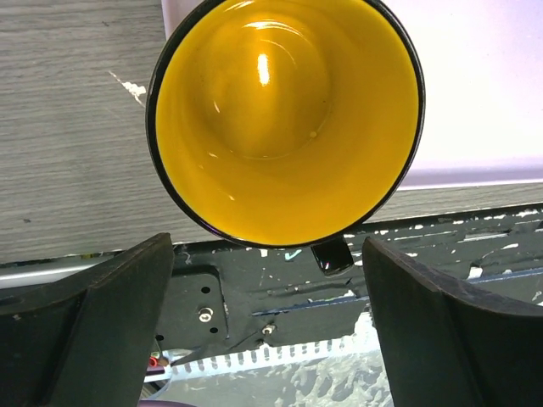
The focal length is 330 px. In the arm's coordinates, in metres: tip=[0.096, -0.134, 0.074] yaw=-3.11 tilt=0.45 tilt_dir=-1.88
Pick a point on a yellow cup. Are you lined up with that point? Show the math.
Yellow cup: at (284, 119)
Going straight down, the gripper lands at: (251, 186)
Offset right in the image ≈ 0.016 m
Offset up in the image ≈ 0.045 m
Image right, in the arm's axes = (cos(yaw), sin(yaw)) = (cos(-3.11), sin(-3.11)) = (-1.000, -0.032)
Image up, in the arm's axes = (-sin(yaw), cos(yaw)) = (0.032, -1.000)
Move = offset right · image right + offset up · image up = 0.016 · (-1.000, -0.032) + 0.045 · (0.032, -1.000) = (-0.015, -0.046) m
Target = tip + move = (0.096, -0.134) + (-0.015, -0.046) = (0.081, -0.180) m
Distance to move = √((-0.015)² + (-0.046)²) = 0.048 m
Lined up (within 0.02 m)? 0.048 ≥ 0.02, so no
